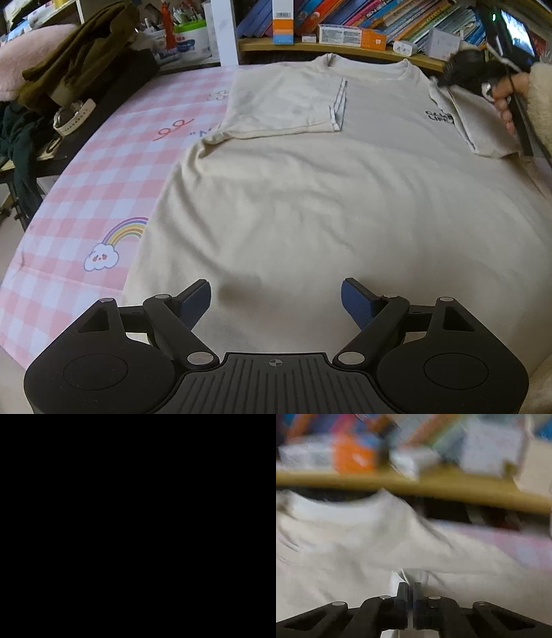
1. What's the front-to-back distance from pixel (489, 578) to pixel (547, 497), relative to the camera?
5.0 centimeters behind.
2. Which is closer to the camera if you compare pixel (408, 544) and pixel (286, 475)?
Pixel (408, 544).
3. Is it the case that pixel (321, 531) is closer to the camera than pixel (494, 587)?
no
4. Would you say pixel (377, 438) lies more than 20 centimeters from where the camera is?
yes
